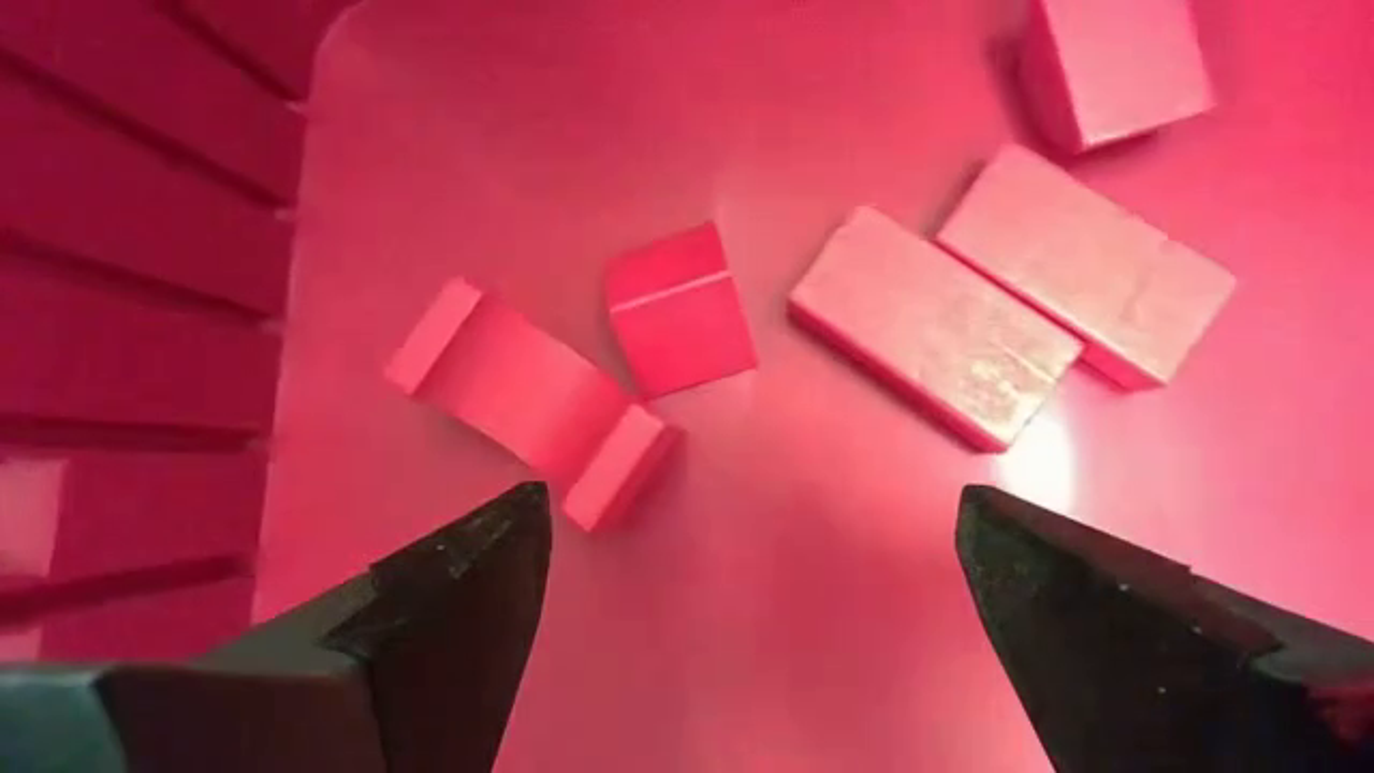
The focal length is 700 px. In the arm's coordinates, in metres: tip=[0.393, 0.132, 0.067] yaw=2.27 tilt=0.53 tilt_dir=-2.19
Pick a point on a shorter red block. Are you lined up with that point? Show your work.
Shorter red block: pixel (679, 323)
Going straight down, the gripper lands at: (773, 512)
Offset right in the picture ≈ -0.021 m
Offset up in the picture ≈ 0.045 m
Picture right, in the arm's axes = (cos(yaw), sin(yaw)) = (cos(2.27), sin(2.27)) = (-0.644, 0.765)
Picture up, in the arm's axes = (-sin(yaw), cos(yaw)) = (-0.765, -0.644)
Move = offset right * picture right + offset up * picture up = -0.021 * (-0.644, 0.765) + 0.045 * (-0.765, -0.644) = (-0.021, -0.045) m
New position = tip + move = (0.393, 0.132) + (-0.021, -0.045) = (0.372, 0.087) m
Length of the move = sqrt((-0.021)^2 + (-0.045)^2) = 0.050 m
Lined up (within 0.02 m)? 0.050 >= 0.02, so no
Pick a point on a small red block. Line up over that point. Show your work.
Small red block: pixel (1113, 67)
Going straight down, the gripper lands at: (773, 512)
Offset right in the picture ≈ 0.081 m
Offset up in the picture ≈ 0.101 m
Picture right, in the arm's axes = (cos(yaw), sin(yaw)) = (cos(2.27), sin(2.27)) = (-0.644, 0.765)
Picture up, in the arm's axes = (-sin(yaw), cos(yaw)) = (-0.765, -0.644)
Move = offset right * picture right + offset up * picture up = 0.081 * (-0.644, 0.765) + 0.101 * (-0.765, -0.644) = (-0.129, -0.003) m
New position = tip + move = (0.393, 0.132) + (-0.129, -0.003) = (0.264, 0.129) m
Length of the move = sqrt((-0.129)^2 + (-0.003)^2) = 0.129 m
Lined up to begin with (within 0.02 m)? 0.129 >= 0.02, so no
